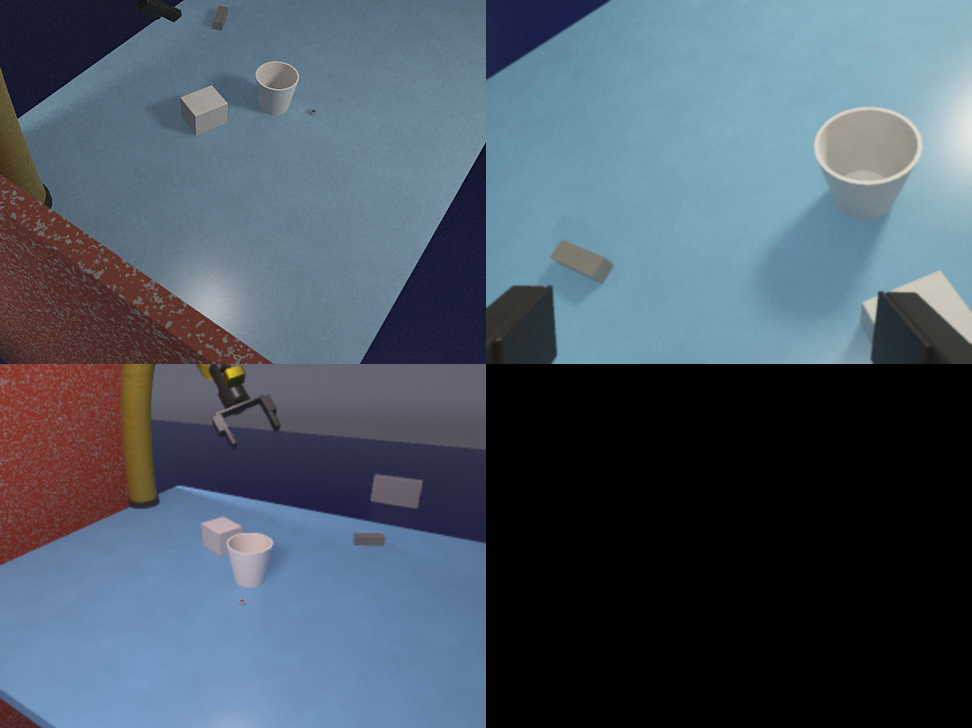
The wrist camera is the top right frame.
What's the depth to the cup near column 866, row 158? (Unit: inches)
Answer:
I'd say 15.1 in.
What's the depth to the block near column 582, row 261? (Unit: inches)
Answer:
I'd say 15.8 in.
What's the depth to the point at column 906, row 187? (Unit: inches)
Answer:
I'd say 14.9 in.
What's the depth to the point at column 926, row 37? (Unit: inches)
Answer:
I'd say 19.6 in.
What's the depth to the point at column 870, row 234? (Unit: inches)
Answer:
I'd say 14.1 in.
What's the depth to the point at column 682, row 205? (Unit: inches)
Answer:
I'd say 17.2 in.
